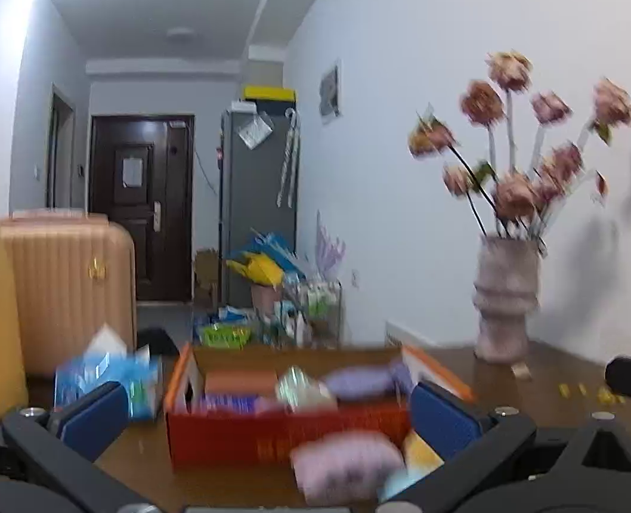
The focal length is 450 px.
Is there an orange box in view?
yes
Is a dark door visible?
yes
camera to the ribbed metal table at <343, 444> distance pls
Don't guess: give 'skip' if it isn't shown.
skip
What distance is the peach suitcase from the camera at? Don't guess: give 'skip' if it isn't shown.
~1.8 ft
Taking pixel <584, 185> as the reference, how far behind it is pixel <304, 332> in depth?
~4.8 ft
